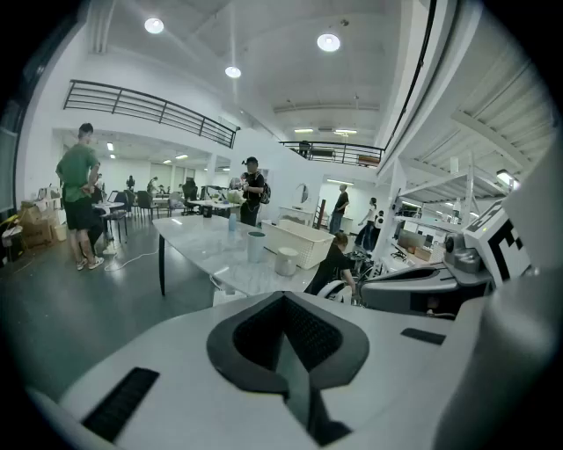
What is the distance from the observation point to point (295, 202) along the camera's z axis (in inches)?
157.27

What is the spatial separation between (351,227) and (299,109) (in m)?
5.473

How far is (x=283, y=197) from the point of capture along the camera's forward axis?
4.073 m

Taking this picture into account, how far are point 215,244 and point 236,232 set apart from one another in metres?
0.258

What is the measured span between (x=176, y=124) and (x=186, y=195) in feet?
7.750

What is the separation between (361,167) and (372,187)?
3.251 feet

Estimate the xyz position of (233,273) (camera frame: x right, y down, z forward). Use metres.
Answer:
(-0.174, 0.169, 0.454)

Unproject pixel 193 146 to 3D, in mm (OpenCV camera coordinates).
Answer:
(-2893, -2665, 3494)

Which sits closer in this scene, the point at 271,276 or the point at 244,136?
the point at 271,276

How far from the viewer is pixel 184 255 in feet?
1.600

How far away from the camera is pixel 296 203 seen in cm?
399.4

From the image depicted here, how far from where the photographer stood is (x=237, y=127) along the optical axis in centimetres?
449.6

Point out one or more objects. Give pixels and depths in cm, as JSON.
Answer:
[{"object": "grey cup", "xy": [256, 247], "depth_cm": 53.6}]

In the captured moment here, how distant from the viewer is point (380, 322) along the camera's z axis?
0.168 feet

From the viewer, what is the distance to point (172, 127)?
9.056 feet

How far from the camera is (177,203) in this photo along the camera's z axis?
8.894ft

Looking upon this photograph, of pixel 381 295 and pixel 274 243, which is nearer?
pixel 381 295

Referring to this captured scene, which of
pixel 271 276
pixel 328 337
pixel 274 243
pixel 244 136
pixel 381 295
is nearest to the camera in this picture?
pixel 328 337
